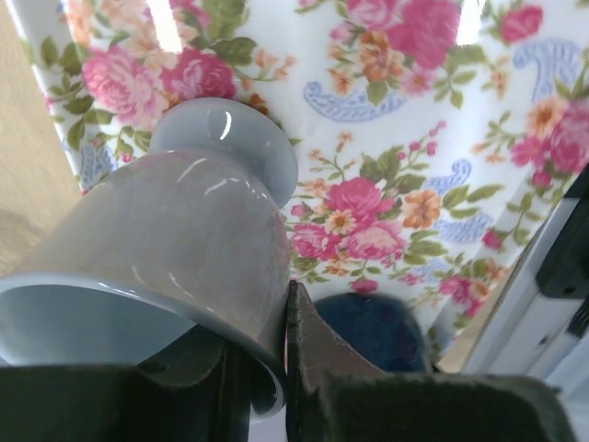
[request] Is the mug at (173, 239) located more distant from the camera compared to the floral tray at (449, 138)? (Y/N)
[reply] N
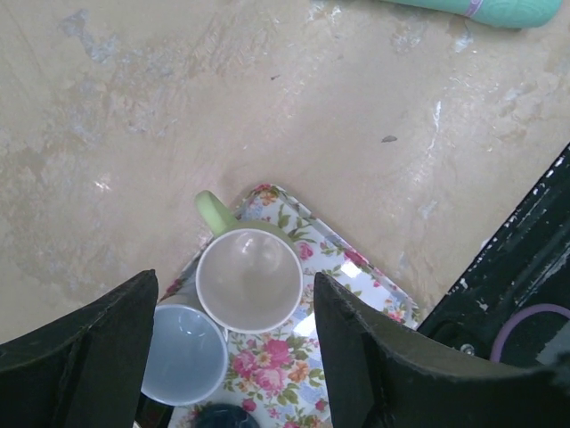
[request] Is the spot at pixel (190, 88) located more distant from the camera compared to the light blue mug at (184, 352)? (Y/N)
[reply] Y
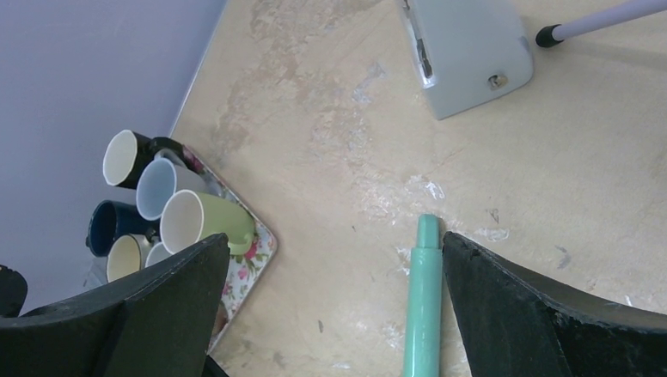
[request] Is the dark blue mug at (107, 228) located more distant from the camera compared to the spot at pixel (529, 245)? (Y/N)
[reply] Y
